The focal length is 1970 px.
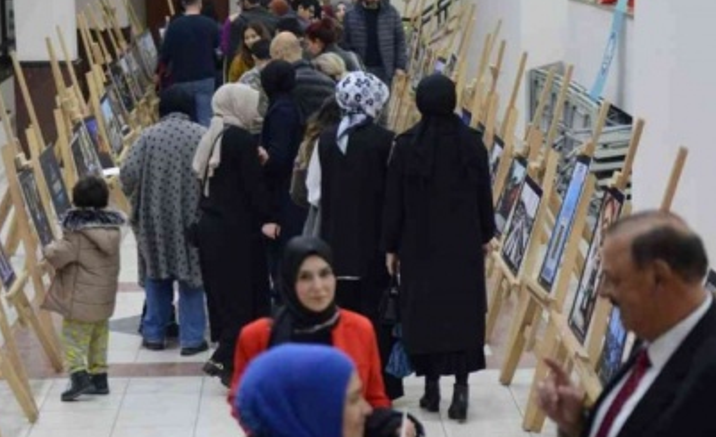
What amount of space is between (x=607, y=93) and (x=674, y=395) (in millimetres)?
14078

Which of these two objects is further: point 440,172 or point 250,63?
point 250,63

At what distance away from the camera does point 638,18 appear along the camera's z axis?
13.2 metres

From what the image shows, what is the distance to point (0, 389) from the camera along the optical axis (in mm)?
11347

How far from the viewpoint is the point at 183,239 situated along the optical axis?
11441 millimetres

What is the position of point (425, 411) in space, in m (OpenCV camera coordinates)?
(0.36, 1.04, 10.55)

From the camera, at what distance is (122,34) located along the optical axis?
25.2 m

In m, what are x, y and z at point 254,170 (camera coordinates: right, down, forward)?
(-0.56, -0.26, 10.68)

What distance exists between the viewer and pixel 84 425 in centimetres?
1047

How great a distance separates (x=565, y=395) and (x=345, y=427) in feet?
2.08

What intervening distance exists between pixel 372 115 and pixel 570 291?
11.2 feet

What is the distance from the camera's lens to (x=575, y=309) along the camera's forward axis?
31.1 ft

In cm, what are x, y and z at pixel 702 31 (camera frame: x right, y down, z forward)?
(202, -110, 1156)

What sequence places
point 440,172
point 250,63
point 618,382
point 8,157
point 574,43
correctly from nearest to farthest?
point 618,382 → point 440,172 → point 8,157 → point 250,63 → point 574,43

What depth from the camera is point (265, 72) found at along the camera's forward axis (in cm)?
1107

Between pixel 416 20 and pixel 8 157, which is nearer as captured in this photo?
pixel 8 157

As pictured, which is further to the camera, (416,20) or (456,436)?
(416,20)

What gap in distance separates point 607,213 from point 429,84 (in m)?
1.11

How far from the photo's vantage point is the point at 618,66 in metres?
17.9

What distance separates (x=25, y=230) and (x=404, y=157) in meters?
3.07

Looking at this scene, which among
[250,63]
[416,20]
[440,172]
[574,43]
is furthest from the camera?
[416,20]

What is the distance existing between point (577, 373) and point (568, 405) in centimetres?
478

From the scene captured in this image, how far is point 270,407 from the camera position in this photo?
419cm
